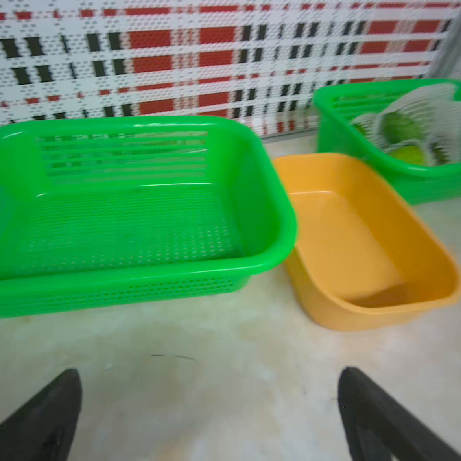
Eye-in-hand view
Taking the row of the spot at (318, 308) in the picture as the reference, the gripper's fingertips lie below it.
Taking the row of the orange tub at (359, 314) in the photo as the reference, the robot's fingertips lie below it.
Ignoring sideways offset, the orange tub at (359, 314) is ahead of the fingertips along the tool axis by 123 millimeters.
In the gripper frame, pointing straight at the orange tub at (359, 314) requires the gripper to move down.
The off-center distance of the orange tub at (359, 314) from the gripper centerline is 138 millimeters to the right.
